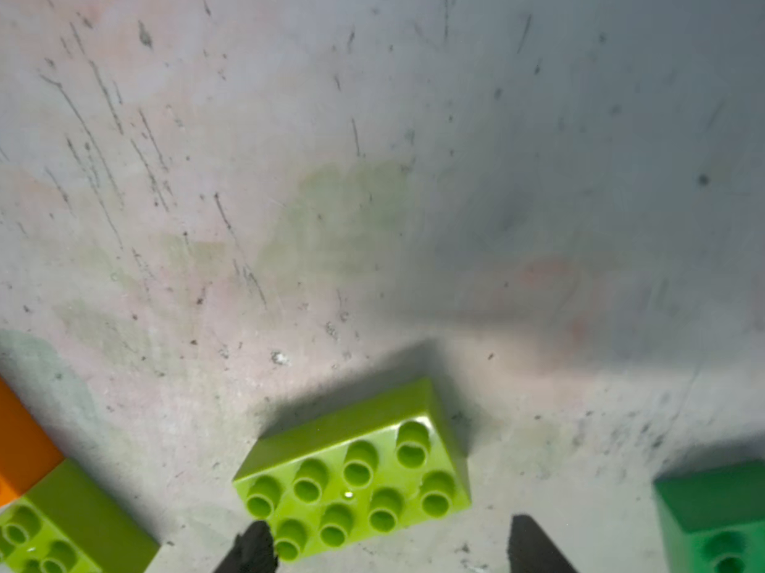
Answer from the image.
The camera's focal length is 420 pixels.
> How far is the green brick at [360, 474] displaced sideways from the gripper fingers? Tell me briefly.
Estimate: 6 millimetres to the left.
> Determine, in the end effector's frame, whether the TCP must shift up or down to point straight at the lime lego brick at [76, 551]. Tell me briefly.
Move the gripper down.
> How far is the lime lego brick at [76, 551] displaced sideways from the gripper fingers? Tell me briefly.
Estimate: 105 millimetres to the left.
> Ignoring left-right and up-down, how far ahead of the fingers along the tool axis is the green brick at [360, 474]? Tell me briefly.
Estimated 22 millimetres.
